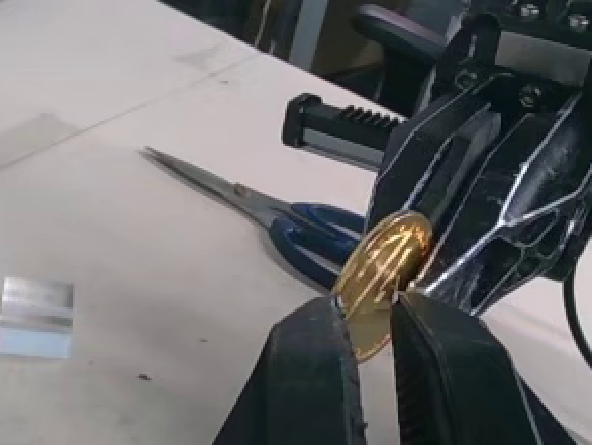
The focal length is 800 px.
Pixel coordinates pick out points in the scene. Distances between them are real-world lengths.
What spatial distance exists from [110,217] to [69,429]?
15.1 cm

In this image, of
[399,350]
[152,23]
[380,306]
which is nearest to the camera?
[399,350]

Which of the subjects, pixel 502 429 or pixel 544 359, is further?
pixel 544 359

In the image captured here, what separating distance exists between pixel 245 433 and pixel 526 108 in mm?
109

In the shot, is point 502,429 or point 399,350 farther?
point 399,350

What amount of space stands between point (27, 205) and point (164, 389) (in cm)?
13.9

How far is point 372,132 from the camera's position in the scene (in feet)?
0.61

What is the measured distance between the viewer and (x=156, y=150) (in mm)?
492

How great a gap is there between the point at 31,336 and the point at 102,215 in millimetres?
116

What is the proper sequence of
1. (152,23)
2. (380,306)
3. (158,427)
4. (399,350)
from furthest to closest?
1. (152,23)
2. (158,427)
3. (380,306)
4. (399,350)

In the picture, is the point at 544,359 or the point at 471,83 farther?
the point at 544,359

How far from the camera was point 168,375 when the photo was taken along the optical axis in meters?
0.34

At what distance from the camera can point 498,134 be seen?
0.515 ft

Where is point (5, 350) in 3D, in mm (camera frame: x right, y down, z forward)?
(-117, 52, 319)

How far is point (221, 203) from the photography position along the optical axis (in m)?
0.47

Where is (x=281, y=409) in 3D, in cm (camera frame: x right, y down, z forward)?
(-0.1, 1.7, 7.1)

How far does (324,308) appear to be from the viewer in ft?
0.30

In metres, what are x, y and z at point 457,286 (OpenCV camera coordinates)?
(0.024, 0.010, 0.121)

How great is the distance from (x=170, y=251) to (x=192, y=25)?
34.7cm

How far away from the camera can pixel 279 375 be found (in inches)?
2.99

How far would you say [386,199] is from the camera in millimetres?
132

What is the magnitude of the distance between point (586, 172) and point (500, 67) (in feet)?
0.09

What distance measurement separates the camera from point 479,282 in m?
0.13
